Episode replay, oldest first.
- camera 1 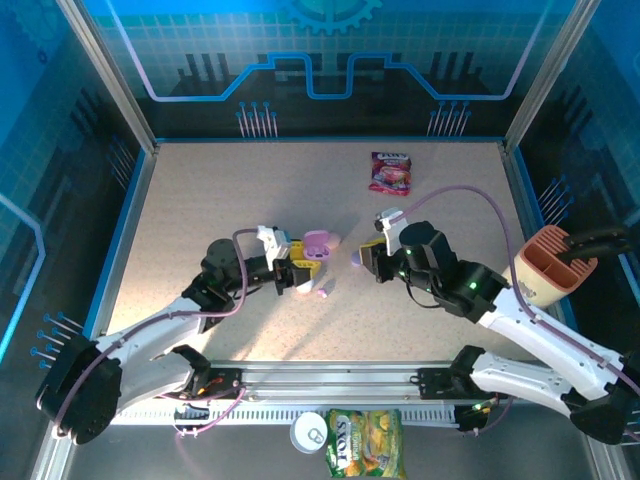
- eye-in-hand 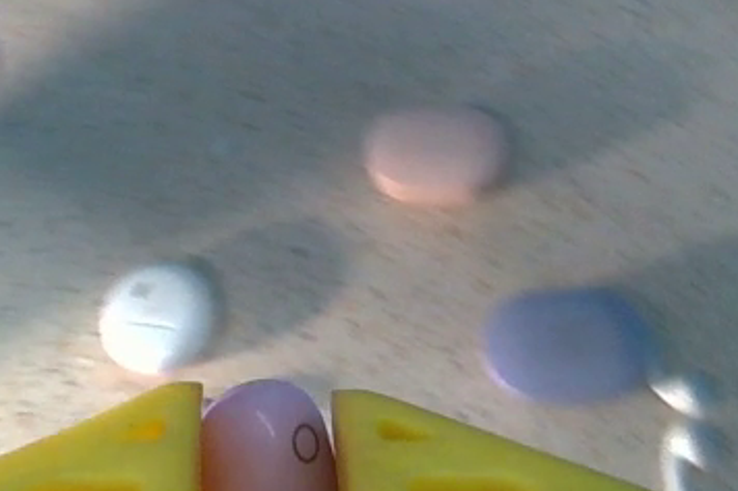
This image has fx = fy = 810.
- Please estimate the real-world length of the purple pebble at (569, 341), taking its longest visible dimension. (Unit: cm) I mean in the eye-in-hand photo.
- about 6.1 cm
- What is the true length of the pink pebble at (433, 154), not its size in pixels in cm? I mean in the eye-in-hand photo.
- about 6.1 cm
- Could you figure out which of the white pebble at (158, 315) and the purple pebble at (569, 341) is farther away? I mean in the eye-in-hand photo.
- the white pebble
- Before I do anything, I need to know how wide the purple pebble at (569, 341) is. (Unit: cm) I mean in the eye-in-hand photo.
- about 4.1 cm
